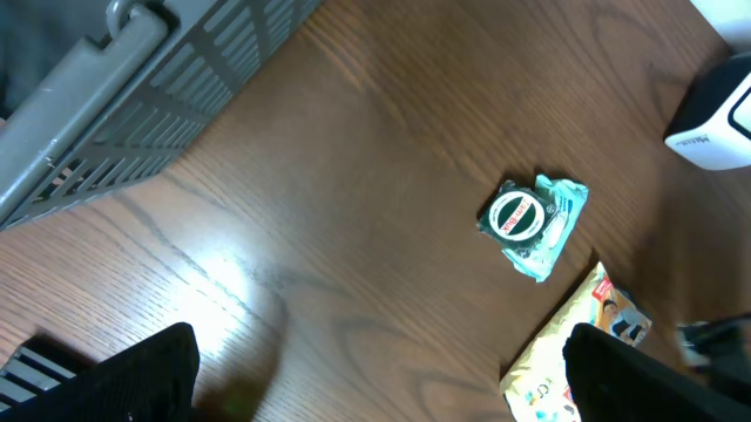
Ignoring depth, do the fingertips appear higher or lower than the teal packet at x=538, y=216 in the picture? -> lower
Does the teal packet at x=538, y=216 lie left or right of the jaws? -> right
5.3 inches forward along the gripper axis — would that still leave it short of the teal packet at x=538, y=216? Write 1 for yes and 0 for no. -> 1
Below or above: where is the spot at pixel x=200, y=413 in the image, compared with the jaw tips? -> below
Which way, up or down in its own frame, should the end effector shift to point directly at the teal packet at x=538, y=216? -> down
